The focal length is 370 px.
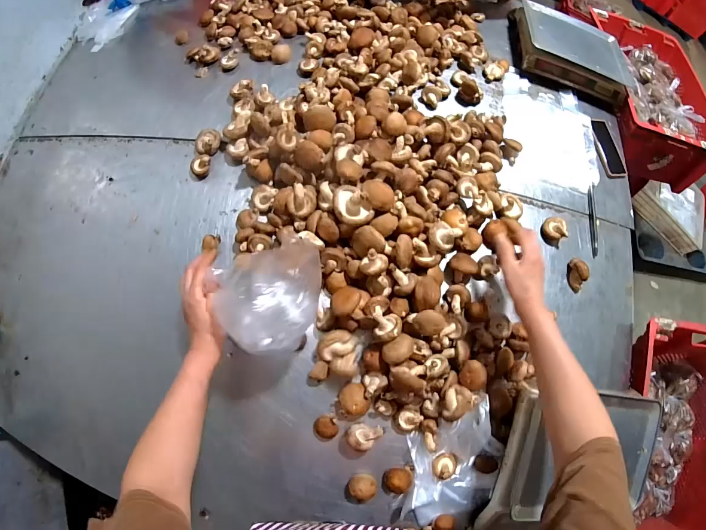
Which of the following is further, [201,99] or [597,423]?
[201,99]

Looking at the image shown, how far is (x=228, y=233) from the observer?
67.6cm

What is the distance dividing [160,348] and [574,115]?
1.091 metres

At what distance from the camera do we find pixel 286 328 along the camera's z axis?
48.4cm

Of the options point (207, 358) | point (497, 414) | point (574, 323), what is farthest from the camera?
point (574, 323)

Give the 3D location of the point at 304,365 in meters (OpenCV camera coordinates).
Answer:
(-0.085, 0.174, 0.617)

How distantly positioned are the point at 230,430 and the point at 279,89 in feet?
2.383

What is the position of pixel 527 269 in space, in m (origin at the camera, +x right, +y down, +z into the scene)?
(0.257, 0.006, 0.500)

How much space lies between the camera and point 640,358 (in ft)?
2.089

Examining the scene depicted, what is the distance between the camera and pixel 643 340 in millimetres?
644

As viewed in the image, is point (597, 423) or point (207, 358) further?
point (207, 358)

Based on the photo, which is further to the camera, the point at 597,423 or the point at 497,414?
the point at 497,414

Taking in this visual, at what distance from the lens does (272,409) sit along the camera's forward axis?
60.0 cm

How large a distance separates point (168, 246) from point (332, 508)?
58.8 cm

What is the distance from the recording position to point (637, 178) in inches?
37.92

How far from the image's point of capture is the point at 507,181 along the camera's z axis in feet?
2.403

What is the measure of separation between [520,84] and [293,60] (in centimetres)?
58.0

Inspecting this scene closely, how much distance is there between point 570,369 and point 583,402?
0.173ft

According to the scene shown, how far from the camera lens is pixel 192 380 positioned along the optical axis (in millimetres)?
450

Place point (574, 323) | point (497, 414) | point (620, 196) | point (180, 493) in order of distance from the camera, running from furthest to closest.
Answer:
point (620, 196) → point (574, 323) → point (497, 414) → point (180, 493)

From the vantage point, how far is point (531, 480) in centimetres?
47.6

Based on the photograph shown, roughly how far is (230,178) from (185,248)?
169mm

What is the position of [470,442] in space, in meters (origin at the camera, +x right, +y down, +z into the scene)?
(0.191, 0.294, 0.535)
